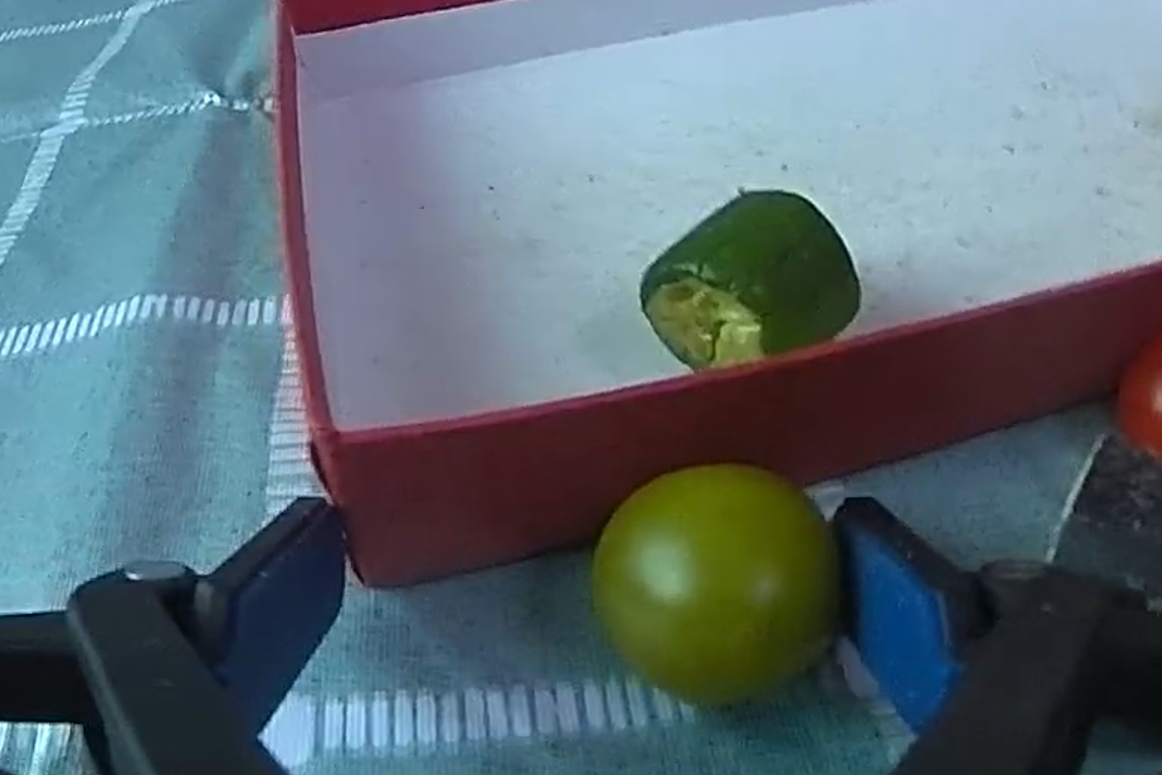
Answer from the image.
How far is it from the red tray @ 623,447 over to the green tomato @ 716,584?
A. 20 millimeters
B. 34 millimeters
B
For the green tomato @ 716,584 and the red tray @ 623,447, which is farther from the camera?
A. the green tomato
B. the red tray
B
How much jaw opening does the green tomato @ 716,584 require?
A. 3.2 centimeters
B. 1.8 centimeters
A
